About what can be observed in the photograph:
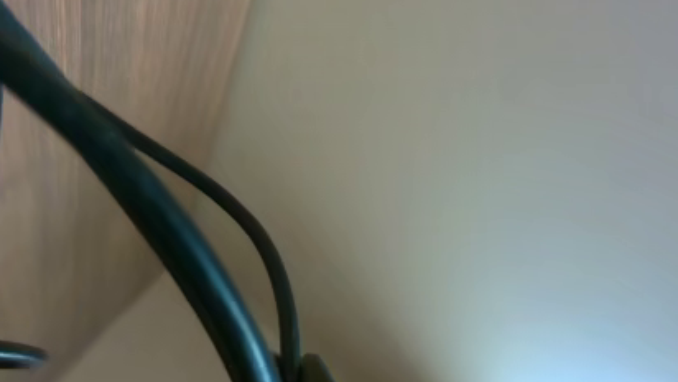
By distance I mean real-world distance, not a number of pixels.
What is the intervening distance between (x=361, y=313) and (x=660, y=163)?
479 mm

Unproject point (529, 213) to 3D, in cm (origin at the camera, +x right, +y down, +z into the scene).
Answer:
(19.3, 2.3, 56.3)

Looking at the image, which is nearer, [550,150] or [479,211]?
[550,150]

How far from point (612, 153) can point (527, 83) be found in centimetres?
9.6

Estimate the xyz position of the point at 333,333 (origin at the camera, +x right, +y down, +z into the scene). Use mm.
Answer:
(-11, 240, 904)

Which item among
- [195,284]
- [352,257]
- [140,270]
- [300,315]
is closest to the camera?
[195,284]

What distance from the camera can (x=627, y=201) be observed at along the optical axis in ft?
1.65

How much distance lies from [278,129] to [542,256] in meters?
0.34

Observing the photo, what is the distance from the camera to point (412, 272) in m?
0.71

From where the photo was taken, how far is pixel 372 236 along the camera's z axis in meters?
0.70

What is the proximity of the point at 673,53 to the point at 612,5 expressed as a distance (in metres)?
0.06

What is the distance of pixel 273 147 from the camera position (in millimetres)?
697

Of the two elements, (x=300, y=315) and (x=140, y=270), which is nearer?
(x=140, y=270)

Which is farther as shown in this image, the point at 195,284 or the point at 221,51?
the point at 221,51

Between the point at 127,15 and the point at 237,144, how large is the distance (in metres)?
0.36

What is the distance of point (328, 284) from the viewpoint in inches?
32.44

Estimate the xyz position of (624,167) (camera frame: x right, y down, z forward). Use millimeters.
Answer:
(247, -21, 484)

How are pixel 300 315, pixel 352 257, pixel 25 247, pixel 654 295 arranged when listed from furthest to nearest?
pixel 300 315 > pixel 352 257 > pixel 654 295 > pixel 25 247

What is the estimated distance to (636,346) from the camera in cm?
60.1

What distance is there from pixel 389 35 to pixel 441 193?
187 mm

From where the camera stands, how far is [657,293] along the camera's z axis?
547mm

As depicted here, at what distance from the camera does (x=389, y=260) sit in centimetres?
71.9

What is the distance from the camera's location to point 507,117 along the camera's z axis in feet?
1.67
